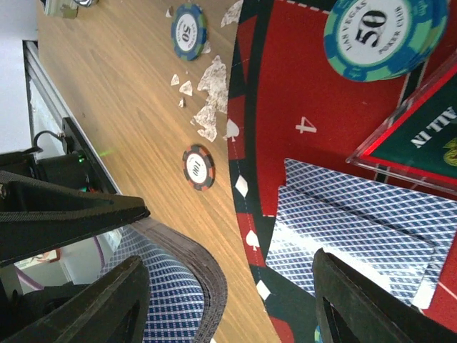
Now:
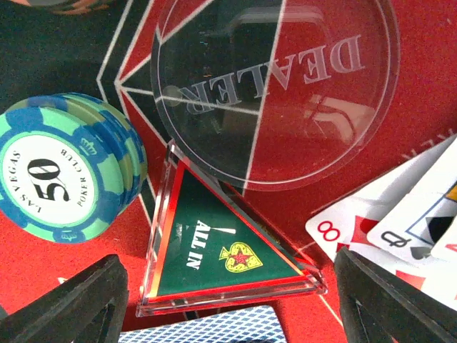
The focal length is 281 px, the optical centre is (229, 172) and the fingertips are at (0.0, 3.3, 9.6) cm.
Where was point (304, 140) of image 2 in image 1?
out of view
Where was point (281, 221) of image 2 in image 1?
out of view
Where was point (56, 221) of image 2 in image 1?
[354, 60]
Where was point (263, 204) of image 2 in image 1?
out of view
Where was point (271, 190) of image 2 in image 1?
out of view
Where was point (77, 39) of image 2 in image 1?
out of view
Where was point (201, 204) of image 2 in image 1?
out of view
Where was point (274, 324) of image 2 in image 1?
[453, 221]
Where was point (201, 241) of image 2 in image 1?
[439, 125]
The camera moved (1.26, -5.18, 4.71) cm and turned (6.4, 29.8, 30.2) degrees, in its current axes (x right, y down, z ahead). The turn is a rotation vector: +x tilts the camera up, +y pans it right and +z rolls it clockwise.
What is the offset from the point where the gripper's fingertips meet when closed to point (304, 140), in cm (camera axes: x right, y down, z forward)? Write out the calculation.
Same point in image 1: out of view, so can't triangulate
Depth ≈ 7.7 cm
Right of the camera = (x - centre x) * depth / focal length = (304 - 229) * 7.7 / 281 = 2.1 cm
Down from the camera = (y - centre y) * depth / focal length = (140 - 172) * 7.7 / 281 = -0.9 cm
From the fingertips = (right, down, depth) - fingertips = (2.1, -0.9, 7.7) - (0.0, 3.3, 9.6) = (2.1, -4.2, -1.9) cm
If I closed now, would that point be between the fingertips? no
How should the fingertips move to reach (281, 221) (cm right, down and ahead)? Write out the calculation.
Same point in image 1: out of view, so can't triangulate
Depth ≈ 9.3 cm
Right of the camera = (x - centre x) * depth / focal length = (281 - 229) * 9.3 / 281 = 1.7 cm
Down from the camera = (y - centre y) * depth / focal length = (221 - 172) * 9.3 / 281 = 1.6 cm
From the fingertips = (right, down, depth) - fingertips = (1.7, 1.6, 9.3) - (0.0, 3.3, 9.6) = (1.7, -1.7, -0.3) cm
If I closed now, would that point be between the fingertips? maybe
